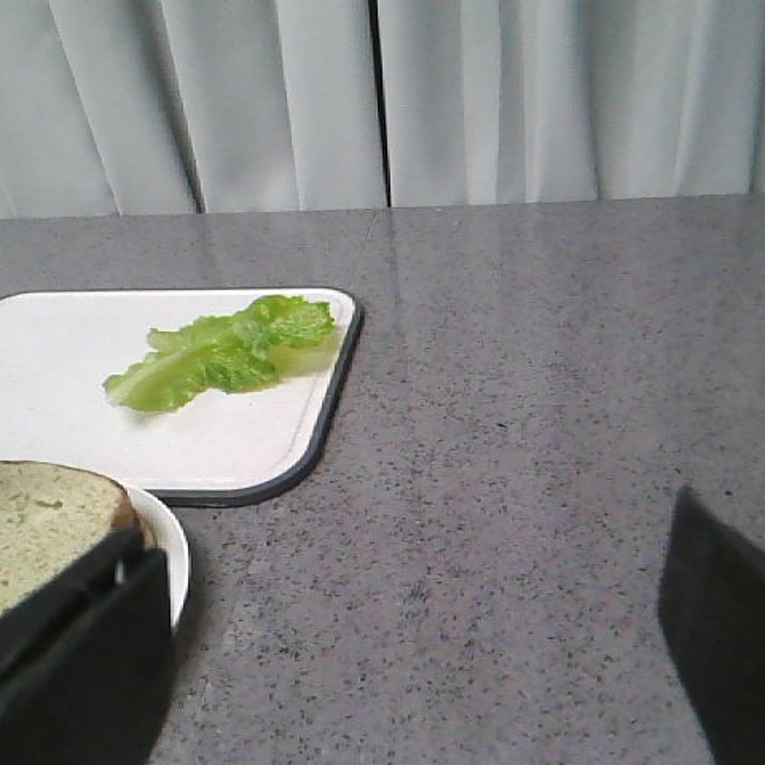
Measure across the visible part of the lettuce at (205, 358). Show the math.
Real size ≈ 15.2 cm
Edges: (104, 388), (333, 321)
Size in pixels = √((333 − 104)² + (388 − 321)²) = 239 px
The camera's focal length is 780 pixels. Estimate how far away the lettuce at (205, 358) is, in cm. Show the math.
Distance = focal length × real size / size in pixels = 780 × 15.2 / 239 = 49.6 cm
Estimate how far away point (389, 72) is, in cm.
70.9
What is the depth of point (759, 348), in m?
0.51
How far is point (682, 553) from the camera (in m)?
0.11
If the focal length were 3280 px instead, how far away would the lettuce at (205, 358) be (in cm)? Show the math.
Distance = focal length × real size / size in pixels = 3280 × 15.2 / 239 = 208.6 cm
